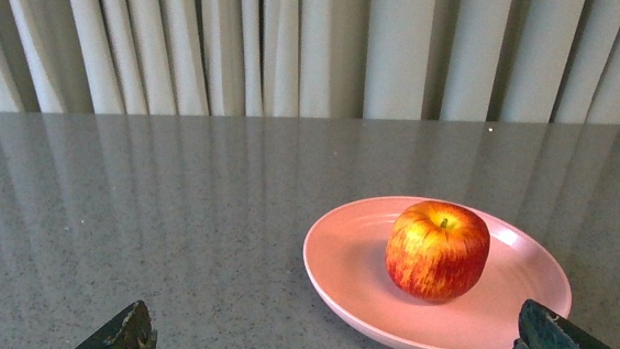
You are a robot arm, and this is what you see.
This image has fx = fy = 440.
Input: The apple at <439, 249> — how wide is it in reality? Tell me briefly.
Output: The estimated width of the apple at <439, 249> is 2.7 inches.
Input: Quick one: depth of the plate at <354, 275>? Tell me briefly.
Output: The plate at <354, 275> has a depth from the camera of 13.9 inches.
Input: In three-dimensional space, how far apart are the apple at <439, 249> and the plate at <354, 275>? Tell me briefly.
Output: The 3D distance between the apple at <439, 249> and the plate at <354, 275> comes to 3.2 inches.
Input: the depth at the apple at <439, 249>? Tell me briefly.
Output: From the lens, the apple at <439, 249> is about 11.4 inches away.
